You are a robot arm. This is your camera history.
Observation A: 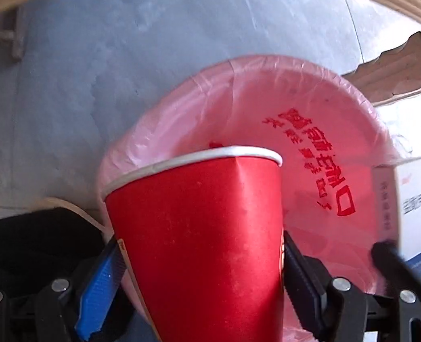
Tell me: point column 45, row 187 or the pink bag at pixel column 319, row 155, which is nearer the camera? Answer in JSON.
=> {"value": "pink bag at pixel column 319, row 155"}
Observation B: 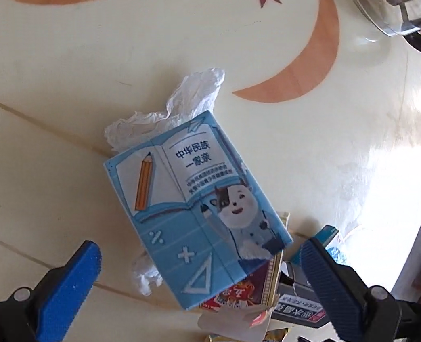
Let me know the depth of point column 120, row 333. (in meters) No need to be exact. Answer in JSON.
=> {"value_m": 0.18}
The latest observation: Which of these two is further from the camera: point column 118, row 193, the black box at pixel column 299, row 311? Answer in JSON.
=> {"value": "black box at pixel column 299, row 311"}
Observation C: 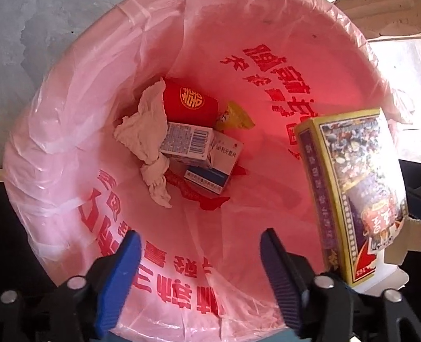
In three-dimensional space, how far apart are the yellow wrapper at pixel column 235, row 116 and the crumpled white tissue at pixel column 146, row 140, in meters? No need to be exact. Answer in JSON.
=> {"value_m": 0.12}
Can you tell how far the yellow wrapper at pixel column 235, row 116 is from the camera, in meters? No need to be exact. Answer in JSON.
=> {"value_m": 0.32}
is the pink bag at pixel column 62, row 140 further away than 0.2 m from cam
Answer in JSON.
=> {"value": false}
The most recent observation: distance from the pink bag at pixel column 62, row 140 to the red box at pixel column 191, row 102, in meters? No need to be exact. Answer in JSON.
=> {"value_m": 0.22}
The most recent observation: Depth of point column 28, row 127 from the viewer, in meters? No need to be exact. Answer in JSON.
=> {"value_m": 0.08}
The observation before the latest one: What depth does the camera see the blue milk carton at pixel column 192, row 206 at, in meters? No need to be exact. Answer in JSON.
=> {"value_m": 0.11}
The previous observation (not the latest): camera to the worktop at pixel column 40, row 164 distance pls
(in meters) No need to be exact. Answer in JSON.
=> {"value_m": 0.14}
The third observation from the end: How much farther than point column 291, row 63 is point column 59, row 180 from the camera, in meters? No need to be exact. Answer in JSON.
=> {"value_m": 0.24}
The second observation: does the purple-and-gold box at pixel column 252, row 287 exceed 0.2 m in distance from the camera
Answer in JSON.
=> {"value": false}
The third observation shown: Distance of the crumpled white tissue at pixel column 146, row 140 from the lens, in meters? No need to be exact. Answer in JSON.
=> {"value_m": 0.29}
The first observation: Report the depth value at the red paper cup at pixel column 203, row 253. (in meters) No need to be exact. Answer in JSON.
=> {"value_m": 0.08}
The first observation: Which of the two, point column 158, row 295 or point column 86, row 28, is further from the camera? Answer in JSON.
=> {"value": "point column 86, row 28"}
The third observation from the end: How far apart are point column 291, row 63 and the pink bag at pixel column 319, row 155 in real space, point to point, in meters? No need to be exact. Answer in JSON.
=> {"value_m": 0.15}
